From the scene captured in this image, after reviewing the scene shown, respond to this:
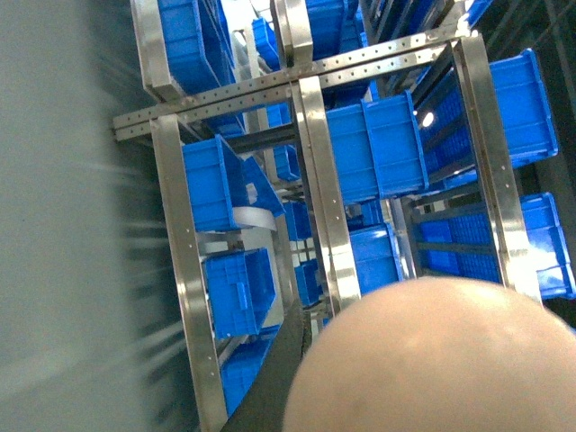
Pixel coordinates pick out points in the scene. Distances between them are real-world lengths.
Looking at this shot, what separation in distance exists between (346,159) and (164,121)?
672mm

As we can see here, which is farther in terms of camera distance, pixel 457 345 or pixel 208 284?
pixel 208 284

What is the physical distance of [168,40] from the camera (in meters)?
1.356

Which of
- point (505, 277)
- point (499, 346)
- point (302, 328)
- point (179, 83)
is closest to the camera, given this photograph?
point (499, 346)

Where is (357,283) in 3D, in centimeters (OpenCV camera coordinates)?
(20.2, 19.2, 121.6)

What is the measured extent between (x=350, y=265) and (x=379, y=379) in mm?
1169

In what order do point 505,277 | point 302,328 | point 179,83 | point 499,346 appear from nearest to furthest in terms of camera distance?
point 499,346 < point 302,328 < point 505,277 < point 179,83

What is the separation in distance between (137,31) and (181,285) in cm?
94.7

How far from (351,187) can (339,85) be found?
1.424 ft

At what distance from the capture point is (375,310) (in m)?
0.075

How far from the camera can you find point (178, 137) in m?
1.300

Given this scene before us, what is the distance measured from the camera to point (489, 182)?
118.7 centimetres

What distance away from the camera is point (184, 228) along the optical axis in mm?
1298

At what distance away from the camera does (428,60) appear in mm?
1319

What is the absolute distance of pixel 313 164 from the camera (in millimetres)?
1237

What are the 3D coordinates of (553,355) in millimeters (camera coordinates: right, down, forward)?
(43, 22, 60)

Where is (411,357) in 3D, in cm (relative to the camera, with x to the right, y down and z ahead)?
(2.0, 2.3, 6.3)

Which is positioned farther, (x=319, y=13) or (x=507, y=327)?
(x=319, y=13)

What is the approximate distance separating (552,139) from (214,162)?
112.4cm

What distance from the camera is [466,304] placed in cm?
6.9

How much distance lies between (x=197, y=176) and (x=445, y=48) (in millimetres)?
1003

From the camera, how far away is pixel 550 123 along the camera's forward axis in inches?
45.87
